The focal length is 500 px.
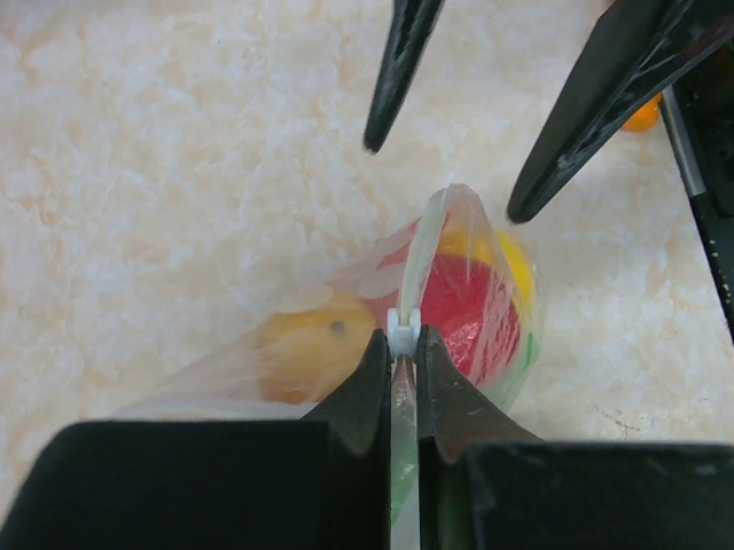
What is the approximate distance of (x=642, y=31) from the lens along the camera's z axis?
94mm

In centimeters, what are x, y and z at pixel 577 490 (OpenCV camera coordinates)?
(1.3, 1.4, 3.0)

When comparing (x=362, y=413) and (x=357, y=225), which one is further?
(x=357, y=225)

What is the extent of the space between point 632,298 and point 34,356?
47.3 cm

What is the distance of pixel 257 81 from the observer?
449mm

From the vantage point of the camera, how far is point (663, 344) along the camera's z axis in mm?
347

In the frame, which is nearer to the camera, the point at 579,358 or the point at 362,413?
the point at 362,413

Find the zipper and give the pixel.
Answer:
(415, 269)

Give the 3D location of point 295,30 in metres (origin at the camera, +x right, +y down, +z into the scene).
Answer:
(-0.064, -0.223, 0.456)

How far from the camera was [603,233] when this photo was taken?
1.219ft

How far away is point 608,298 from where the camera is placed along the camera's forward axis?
0.36 meters

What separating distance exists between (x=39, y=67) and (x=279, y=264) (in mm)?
311

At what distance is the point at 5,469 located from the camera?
0.40 m

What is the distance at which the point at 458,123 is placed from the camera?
16.19 inches

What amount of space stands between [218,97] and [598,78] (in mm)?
406

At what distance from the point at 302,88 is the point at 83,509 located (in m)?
0.45

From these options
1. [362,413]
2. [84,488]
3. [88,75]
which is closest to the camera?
[84,488]

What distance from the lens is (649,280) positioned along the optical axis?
35.8 centimetres
